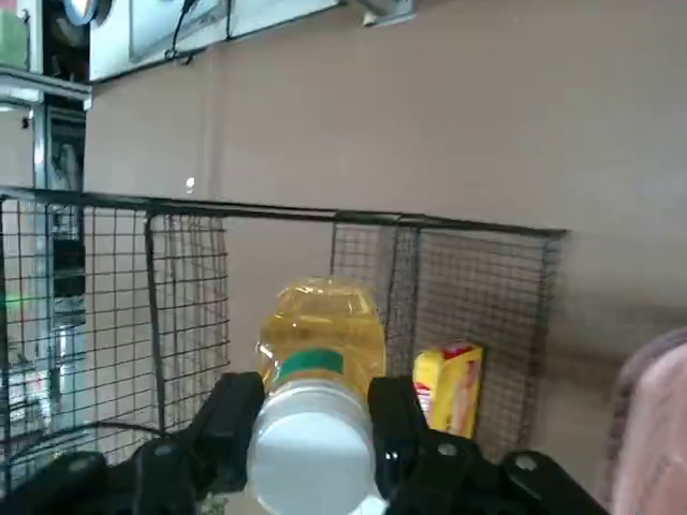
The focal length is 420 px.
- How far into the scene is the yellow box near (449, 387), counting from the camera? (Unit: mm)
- 457 millimeters
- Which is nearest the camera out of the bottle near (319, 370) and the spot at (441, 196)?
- the bottle near (319, 370)
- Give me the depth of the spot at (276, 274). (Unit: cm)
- 75.3 centimeters
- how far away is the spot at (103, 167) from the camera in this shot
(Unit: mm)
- 1270 millimeters
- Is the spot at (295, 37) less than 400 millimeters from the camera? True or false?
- false
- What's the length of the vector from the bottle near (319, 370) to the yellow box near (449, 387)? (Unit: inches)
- 14.4 inches
